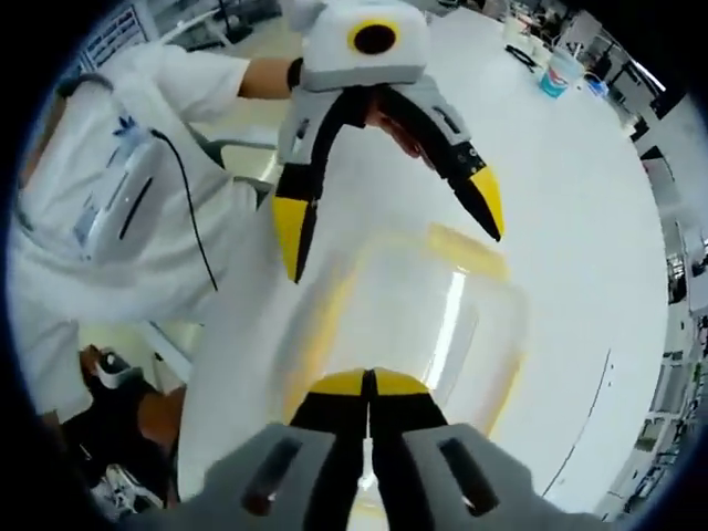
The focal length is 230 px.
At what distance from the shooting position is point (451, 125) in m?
0.13

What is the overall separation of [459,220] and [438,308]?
9.7cm

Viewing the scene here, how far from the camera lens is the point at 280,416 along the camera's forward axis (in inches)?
7.25

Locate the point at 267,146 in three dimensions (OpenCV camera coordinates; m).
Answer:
(-0.226, -0.279, 0.445)

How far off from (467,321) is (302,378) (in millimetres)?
169

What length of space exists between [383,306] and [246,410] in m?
0.18

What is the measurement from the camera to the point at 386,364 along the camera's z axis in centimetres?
20.1

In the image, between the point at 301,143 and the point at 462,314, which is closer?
the point at 301,143

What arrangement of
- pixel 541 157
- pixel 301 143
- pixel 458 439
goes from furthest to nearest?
pixel 541 157
pixel 301 143
pixel 458 439

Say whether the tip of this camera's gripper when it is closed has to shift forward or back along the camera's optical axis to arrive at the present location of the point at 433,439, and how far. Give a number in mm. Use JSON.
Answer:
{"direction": "back", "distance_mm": 77}

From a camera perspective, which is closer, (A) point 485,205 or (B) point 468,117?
(A) point 485,205

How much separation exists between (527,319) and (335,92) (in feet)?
0.93

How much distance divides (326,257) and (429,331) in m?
0.12

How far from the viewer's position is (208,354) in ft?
0.63

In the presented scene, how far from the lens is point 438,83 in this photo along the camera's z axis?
29.3 cm

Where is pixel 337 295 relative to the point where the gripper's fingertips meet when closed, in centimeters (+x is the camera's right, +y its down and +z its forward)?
(-3.7, -3.0, 8.5)

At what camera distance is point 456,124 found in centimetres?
12.8

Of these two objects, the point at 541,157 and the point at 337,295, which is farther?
the point at 541,157

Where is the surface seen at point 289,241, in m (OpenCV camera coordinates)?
(-0.043, -0.015, 0.126)

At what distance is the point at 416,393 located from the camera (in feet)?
0.27

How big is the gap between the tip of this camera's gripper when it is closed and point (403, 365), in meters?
0.09

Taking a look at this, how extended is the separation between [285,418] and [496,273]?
264 millimetres

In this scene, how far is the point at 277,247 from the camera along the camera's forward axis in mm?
219

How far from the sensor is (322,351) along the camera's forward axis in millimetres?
201

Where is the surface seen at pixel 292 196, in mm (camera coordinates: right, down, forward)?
(-42, -41, 123)

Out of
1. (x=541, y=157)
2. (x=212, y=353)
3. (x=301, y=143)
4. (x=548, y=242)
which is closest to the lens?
(x=301, y=143)

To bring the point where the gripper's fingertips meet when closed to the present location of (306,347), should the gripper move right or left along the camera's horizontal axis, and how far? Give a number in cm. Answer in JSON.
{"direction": "left", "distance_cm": 6.6}
